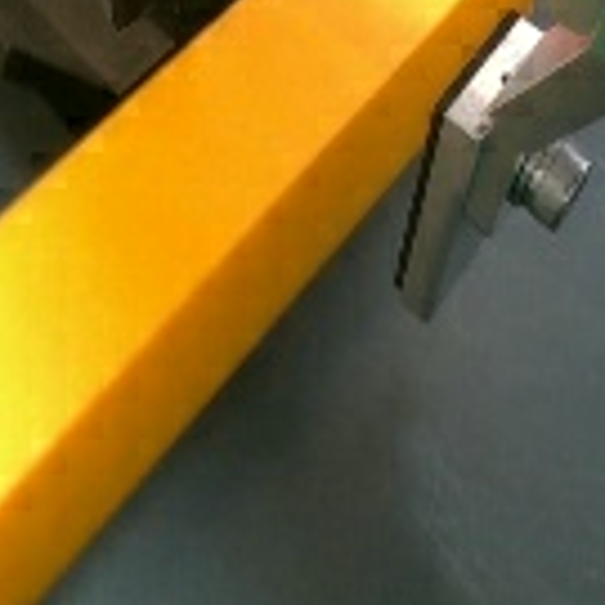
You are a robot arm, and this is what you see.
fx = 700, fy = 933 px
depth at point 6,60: 15 centimeters
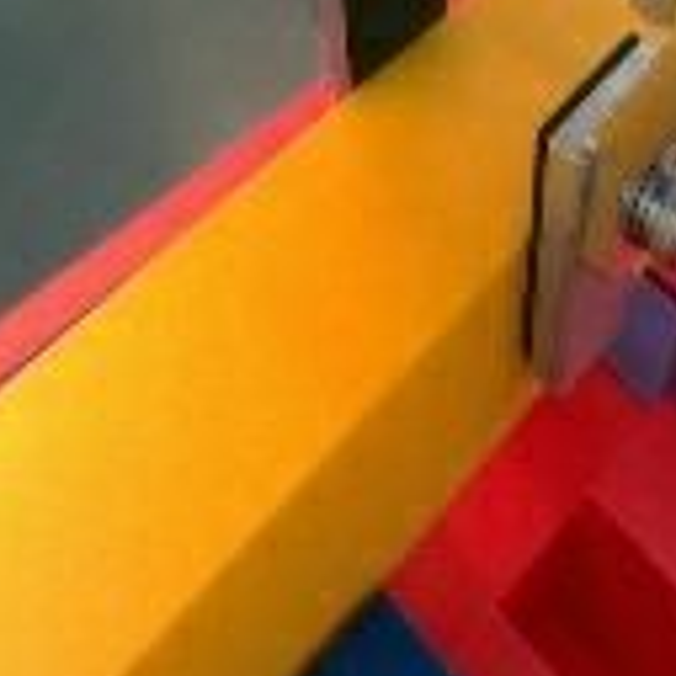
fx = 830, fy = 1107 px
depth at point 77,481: 10 centimeters
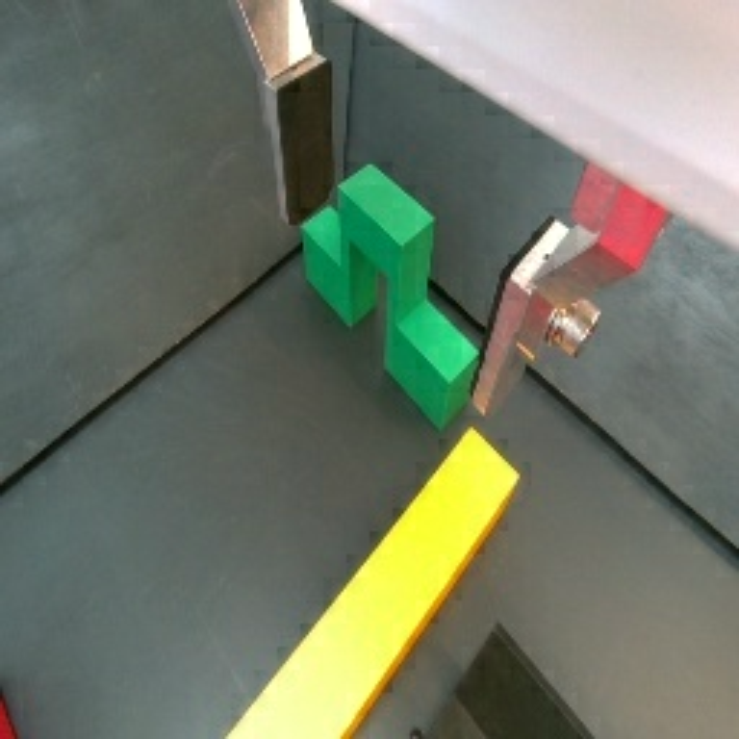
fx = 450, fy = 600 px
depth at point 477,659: 24 centimeters
